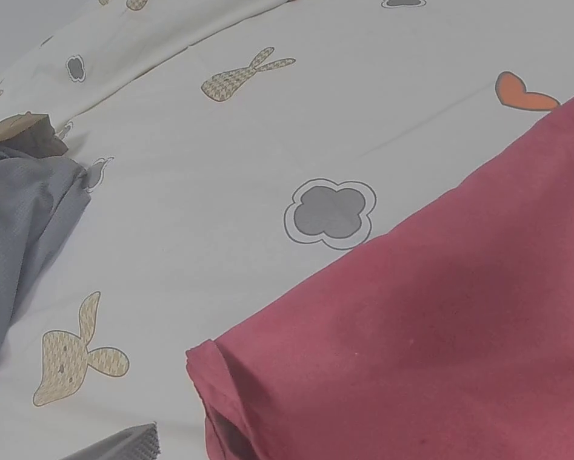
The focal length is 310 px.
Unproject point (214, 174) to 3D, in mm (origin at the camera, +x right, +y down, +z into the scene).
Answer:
(-47, -36, 203)

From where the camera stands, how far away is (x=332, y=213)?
6.17 inches

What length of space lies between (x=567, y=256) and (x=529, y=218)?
0.072 ft

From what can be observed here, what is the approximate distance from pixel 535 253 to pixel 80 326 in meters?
0.242

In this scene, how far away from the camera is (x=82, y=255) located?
0.210 metres

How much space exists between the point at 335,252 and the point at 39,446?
21.4 centimetres

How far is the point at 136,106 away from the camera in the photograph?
0.317m

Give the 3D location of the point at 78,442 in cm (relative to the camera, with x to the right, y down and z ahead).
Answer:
(-11.7, 11.1, 13.0)

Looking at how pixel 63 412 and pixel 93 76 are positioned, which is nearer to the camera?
pixel 63 412

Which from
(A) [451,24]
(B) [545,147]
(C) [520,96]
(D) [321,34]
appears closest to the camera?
(B) [545,147]

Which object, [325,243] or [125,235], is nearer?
[325,243]

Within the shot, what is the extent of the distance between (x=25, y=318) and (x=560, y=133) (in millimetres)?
373

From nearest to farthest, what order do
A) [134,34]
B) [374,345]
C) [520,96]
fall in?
1. [374,345]
2. [520,96]
3. [134,34]

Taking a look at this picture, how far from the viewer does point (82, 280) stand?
0.195 meters

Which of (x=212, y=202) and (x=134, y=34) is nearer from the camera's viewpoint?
(x=212, y=202)

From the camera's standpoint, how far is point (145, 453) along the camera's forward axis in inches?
2.94

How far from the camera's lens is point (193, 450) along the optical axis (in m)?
0.112

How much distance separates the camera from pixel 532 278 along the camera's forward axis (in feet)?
0.314

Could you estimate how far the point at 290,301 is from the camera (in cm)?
12.2

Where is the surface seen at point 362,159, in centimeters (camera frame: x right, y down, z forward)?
(4.1, -3.9, 17.0)

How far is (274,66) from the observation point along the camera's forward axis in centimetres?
26.0

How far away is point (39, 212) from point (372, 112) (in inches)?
10.45

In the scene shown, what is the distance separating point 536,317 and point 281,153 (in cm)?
15.8
